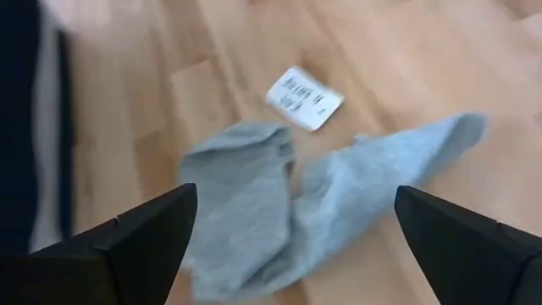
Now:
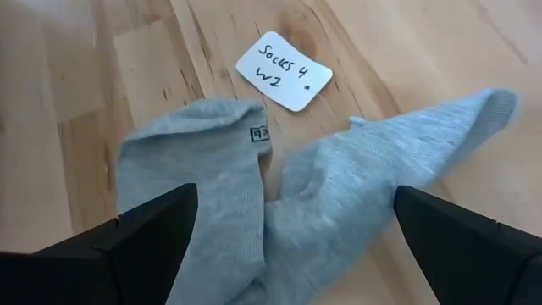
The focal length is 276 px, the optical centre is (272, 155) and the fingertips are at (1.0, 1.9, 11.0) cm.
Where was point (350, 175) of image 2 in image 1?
[352, 179]
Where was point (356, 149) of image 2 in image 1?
[357, 160]
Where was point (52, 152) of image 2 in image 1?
[129, 162]
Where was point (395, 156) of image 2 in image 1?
[388, 163]
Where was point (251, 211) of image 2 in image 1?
[279, 205]
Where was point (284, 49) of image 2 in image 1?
[304, 81]
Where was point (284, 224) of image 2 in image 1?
[305, 214]
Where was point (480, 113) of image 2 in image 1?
[454, 130]
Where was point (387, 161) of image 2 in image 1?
[382, 167]
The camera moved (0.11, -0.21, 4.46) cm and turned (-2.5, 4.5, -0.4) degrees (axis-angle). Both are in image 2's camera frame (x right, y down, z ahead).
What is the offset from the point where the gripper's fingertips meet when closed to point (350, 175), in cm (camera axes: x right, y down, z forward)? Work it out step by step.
Match in image 1: (352, 179)
Lens distortion: small
Corrected for the turn = (352, 179) rotated by (2.5, -4.5, 0.4) degrees = (329, 167)
Parallax in x = 329 − 350 = -21 px
Pixels from centre = 329 − 272 = 57 px
Depth = (focal length × move right − pixels from centre × move ahead) / parallax = (276 × 0.11 − 57 × 4.46) / (-21) = (30.36 − 254.22) / (-21) = -223.86 / (-21) = 10.7 cm
Right of the camera = (x − centre x) × depth / focal length = (350 − 272) × 10.7 / 276 = 3.0 cm
Down from the camera = (y − centre y) × depth / focal length = (175 − 155) × 10.7 / 276 = 0.8 cm
From the fingertips = (right, down, depth) − fingertips = (3.0, 0.8, 10.7) − (1.0, 1.9, 11.0) = (2.0, -1.1, -0.3) cm
Would the fingertips close on that exact spot? maybe
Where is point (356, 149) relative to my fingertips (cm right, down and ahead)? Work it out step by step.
Match in image 1: (357, 160)
Lens distortion: small
Corrected for the turn = (357, 160) rotated by (2.5, -4.5, 0.4) degrees = (334, 148)
Parallax in x = 334 − 356 = -22 px
Pixels from centre = 334 − 272 = 62 px
Depth = (focal length × move right − pixels from centre × move ahead) / parallax = (276 × 0.11 − 62 × 4.46) / (-22) = (30.36 − 276.52) / (-22) = -246.16 / (-22) = 11.2 cm
Right of the camera = (x − centre x) × depth / focal length = (356 − 272) × 11.2 / 276 = 3.4 cm
Down from the camera = (y − centre y) × depth / focal length = (149 − 155) × 11.2 / 276 = -0.2 cm
From the fingertips = (right, down, depth) − fingertips = (3.4, -0.2, 11.2) − (1.0, 1.9, 11.0) = (2.4, -2.1, 0.2) cm
Would the fingertips close on that exact spot? no
